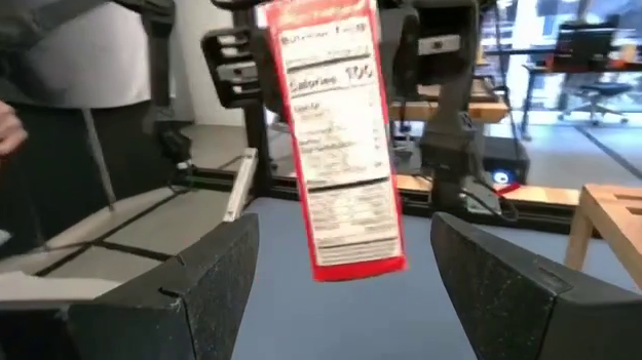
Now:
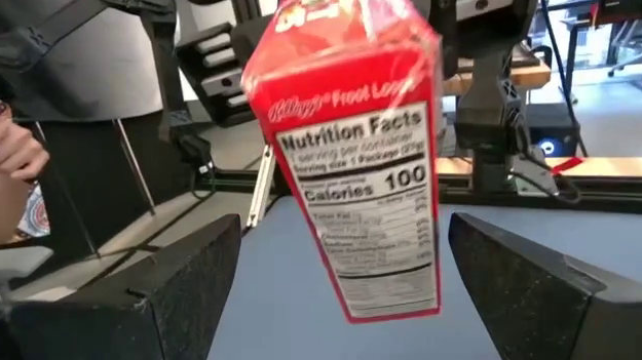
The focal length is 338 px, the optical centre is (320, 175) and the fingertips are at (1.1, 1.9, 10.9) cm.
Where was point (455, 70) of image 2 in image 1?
[418, 96]
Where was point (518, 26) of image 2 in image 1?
[464, 68]
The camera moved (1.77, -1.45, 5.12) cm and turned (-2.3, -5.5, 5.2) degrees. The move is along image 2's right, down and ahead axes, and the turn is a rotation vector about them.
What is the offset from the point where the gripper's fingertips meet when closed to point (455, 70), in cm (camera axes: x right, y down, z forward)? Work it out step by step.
Same point in image 1: (418, 96)
Lens distortion: small
Without the rotation = (418, 96) rotated by (2.3, 5.5, -5.2) degrees = (447, 68)
Parallax in x = 447 - 455 = -8 px, too small to triangulate
Estimated depth ≈ 17.1 cm
Right of the camera = (x - centre x) * depth / focal length = (455 - 320) * 17.1 / 338 = 6.8 cm
Down from the camera = (y - centre y) * depth / focal length = (70 - 175) * 17.1 / 338 = -5.3 cm
From the fingertips = (right, down, depth) - fingertips = (6.8, -5.3, 17.1) - (1.1, 1.9, 10.9) = (5.7, -7.2, 6.2) cm
Between the fingers? no
